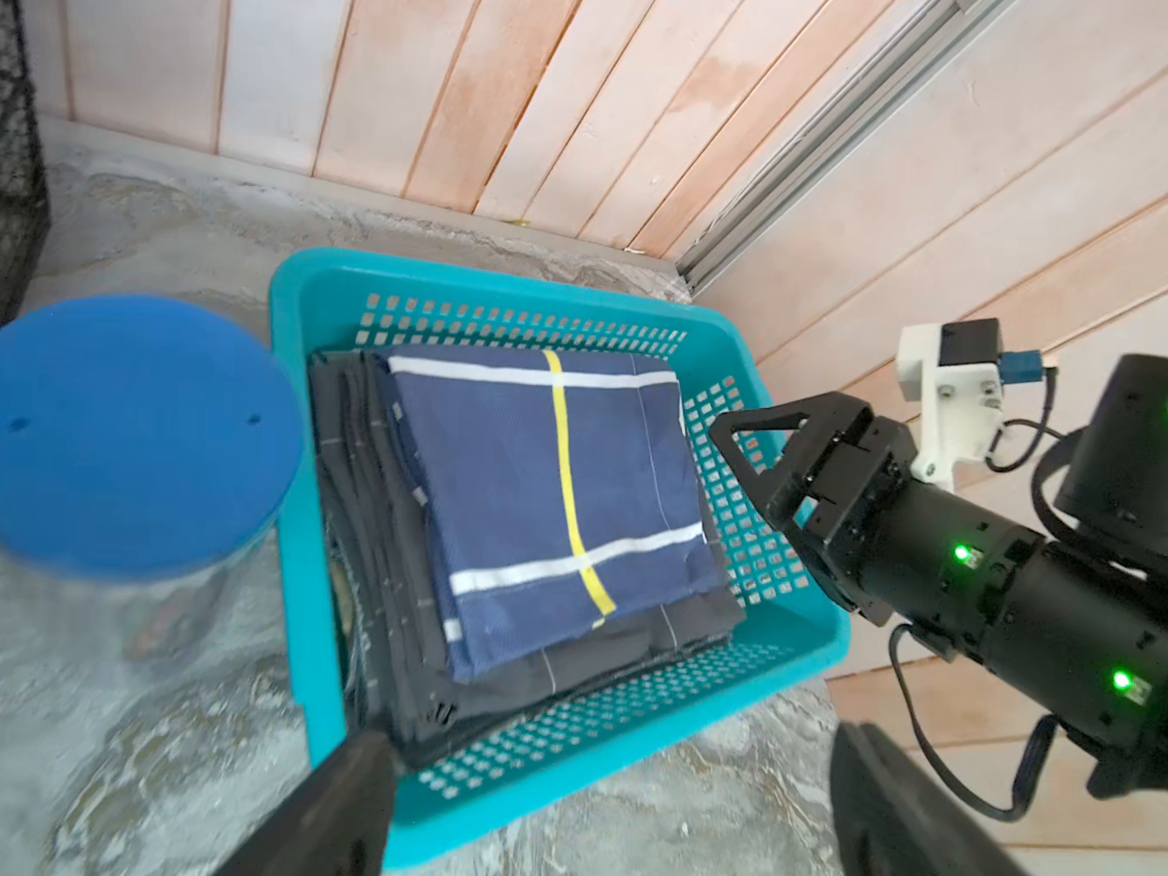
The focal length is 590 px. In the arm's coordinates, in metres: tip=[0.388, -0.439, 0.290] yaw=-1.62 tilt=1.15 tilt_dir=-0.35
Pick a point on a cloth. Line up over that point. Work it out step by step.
Cloth: at (541, 440)
Spot straight below the gripper: (298, 799)
Gap right in the picture ≈ 0.070 m
Gap up in the picture ≈ 0.167 m
Picture right, in the arm's axes = (cos(yaw), sin(yaw)) = (cos(-1.62), sin(-1.62)) = (-0.049, -0.999)
Picture up, in the arm's axes = (-sin(yaw), cos(yaw)) = (0.999, -0.049)
Move = gap right · picture right + gap up · picture up = 0.070 · (-0.049, -0.999) + 0.167 · (0.999, -0.049) = (0.163, -0.078) m
Target = tip + move = (0.388, -0.439) + (0.163, -0.078) = (0.551, -0.517) m
Length of the move = √(0.163² + (-0.078)²) = 0.181 m
Already lined up (within 0.02 m)? 0.181 ≥ 0.02, so no
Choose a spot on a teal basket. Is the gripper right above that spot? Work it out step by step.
Teal basket: at (349, 302)
Spot straight below the gripper: (298, 799)
Gap right in the picture ≈ -0.048 m (measured parallel to the ground, though from here the point appears right of the landing spot)
Gap up in the picture ≈ 0.209 m
Picture right, in the arm's axes = (cos(yaw), sin(yaw)) = (cos(-1.62), sin(-1.62)) = (-0.049, -0.999)
Picture up, in the arm's axes = (-sin(yaw), cos(yaw)) = (0.999, -0.049)
Move = gap right · picture right + gap up · picture up = -0.048 · (-0.049, -0.999) + 0.209 · (0.999, -0.049) = (0.211, 0.038) m
Target = tip + move = (0.388, -0.439) + (0.211, 0.038) = (0.599, -0.401) m
Length of the move = √(0.211² + 0.038²) = 0.214 m
Lined up (within 0.02 m)? 0.214 ≥ 0.02, so no
